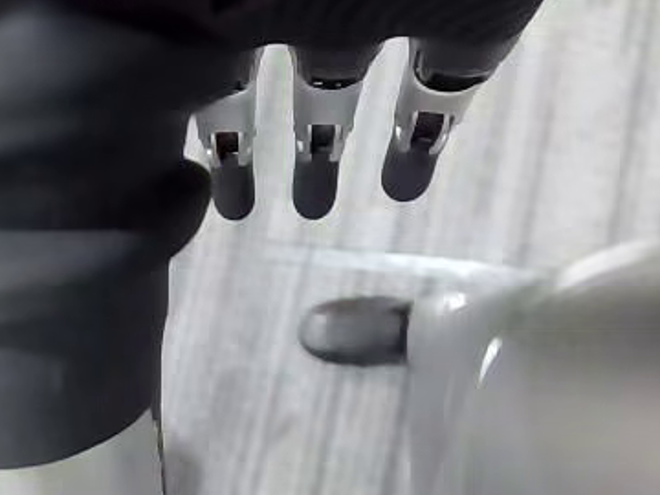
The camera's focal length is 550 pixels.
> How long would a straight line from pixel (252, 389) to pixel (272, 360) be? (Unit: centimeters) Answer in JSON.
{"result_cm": 4.1}
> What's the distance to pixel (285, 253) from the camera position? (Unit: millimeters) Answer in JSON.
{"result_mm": 658}
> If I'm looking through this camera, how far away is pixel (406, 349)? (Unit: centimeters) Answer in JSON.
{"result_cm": 58.2}
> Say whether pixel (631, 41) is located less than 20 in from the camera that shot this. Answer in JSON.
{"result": false}
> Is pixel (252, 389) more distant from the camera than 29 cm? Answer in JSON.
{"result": true}
